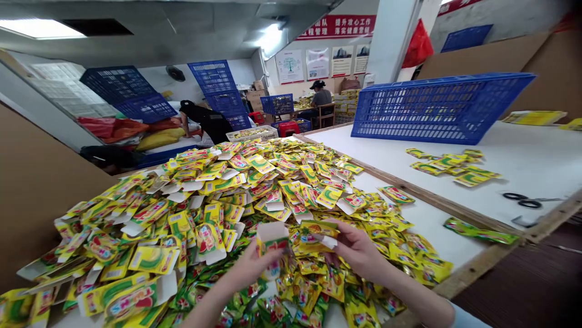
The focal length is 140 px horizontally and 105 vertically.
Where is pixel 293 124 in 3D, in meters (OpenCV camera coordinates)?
(0.142, -0.823, 2.238)

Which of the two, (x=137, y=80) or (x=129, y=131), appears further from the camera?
(x=129, y=131)

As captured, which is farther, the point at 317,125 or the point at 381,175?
the point at 317,125

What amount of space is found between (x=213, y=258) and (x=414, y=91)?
1.274 metres

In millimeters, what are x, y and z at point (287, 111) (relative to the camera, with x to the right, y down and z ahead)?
(67, -1396, 2884)

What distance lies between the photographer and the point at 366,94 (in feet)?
2.963

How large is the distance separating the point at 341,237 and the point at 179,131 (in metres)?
3.159

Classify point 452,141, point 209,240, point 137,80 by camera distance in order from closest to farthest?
point 209,240, point 452,141, point 137,80

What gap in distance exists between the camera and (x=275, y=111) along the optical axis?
2.787 m

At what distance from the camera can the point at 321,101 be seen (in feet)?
8.549

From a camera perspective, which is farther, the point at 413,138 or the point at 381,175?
the point at 413,138

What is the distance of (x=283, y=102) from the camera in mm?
2704

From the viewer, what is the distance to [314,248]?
23.1cm

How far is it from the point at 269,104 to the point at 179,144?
180.3 centimetres

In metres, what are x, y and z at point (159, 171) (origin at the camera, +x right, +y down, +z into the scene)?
(-0.446, 0.038, 0.509)

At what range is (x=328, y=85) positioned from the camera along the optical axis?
4902mm

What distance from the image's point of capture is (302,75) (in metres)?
4.144

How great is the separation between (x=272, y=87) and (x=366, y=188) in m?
4.776

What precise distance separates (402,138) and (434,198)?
70.0 centimetres

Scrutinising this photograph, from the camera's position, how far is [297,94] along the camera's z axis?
4407 mm

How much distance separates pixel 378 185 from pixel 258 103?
5028 mm

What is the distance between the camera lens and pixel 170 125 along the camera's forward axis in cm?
261.9

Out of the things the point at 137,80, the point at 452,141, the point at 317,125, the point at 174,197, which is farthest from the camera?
the point at 317,125
